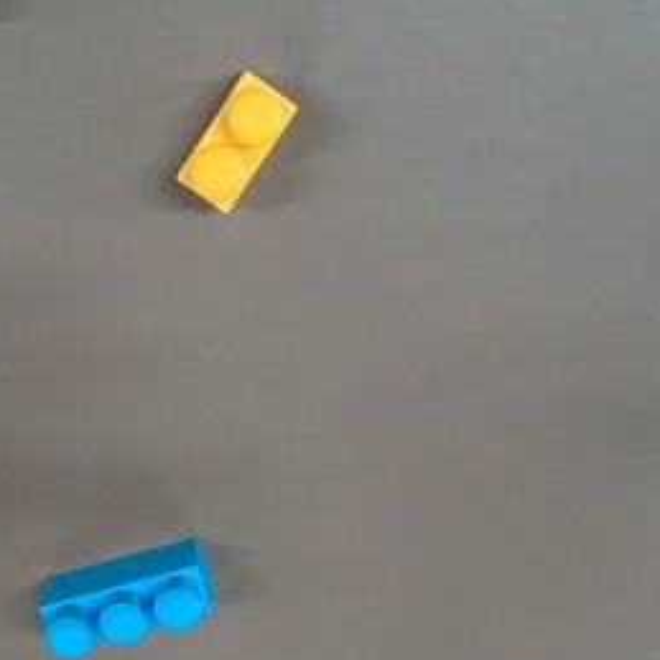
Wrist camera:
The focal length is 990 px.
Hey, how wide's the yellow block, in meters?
0.031
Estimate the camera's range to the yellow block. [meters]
0.466
